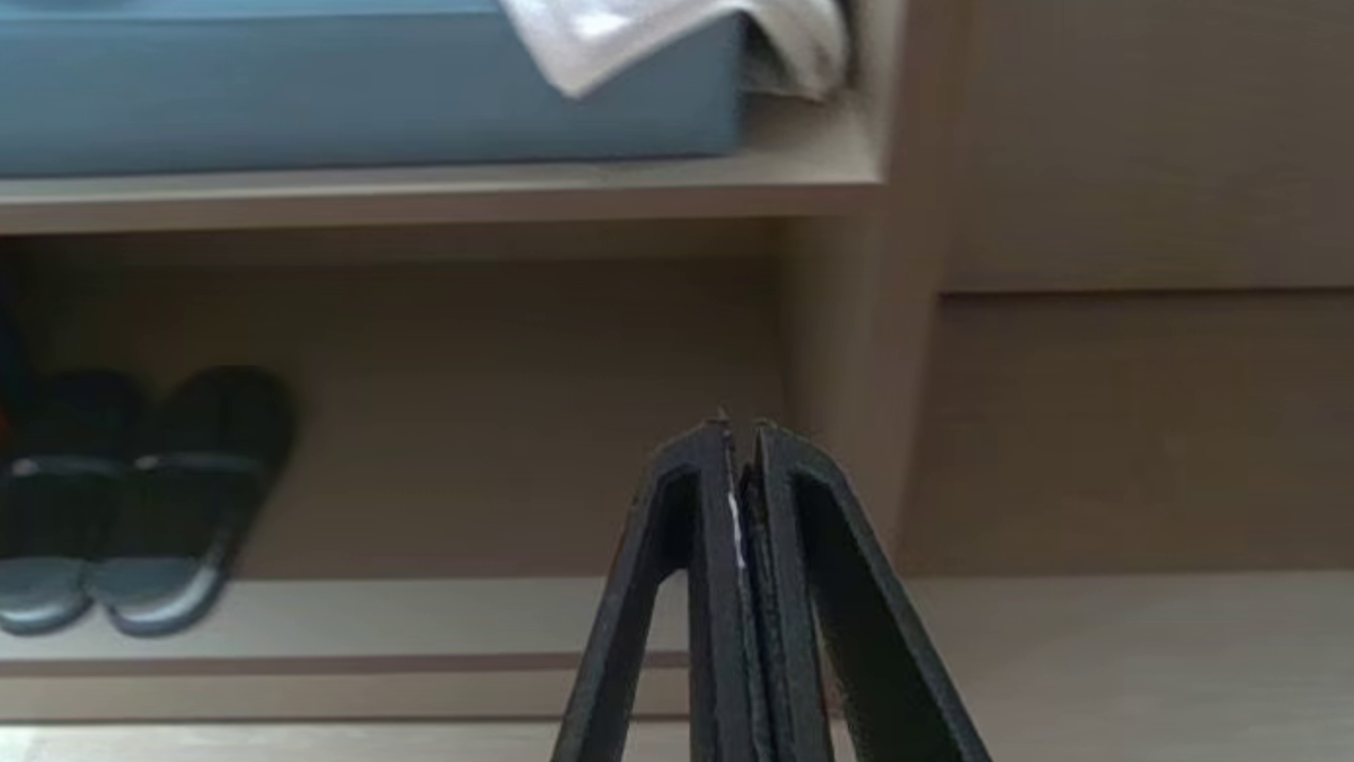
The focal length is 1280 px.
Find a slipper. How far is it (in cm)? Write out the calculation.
Pixel: (210, 450)
Edge pixels: (132, 470), (249, 528)
Span in the image = √((249 - 132)² + (528 - 470)²) = 131 px
Real span ≈ 10.4 cm
Depth = focal length × real span / span in the image = 1280 × 10.4 / 131 = 101.6 cm
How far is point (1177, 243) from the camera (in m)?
1.253
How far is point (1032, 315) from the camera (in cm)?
126.5
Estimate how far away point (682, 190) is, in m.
0.643
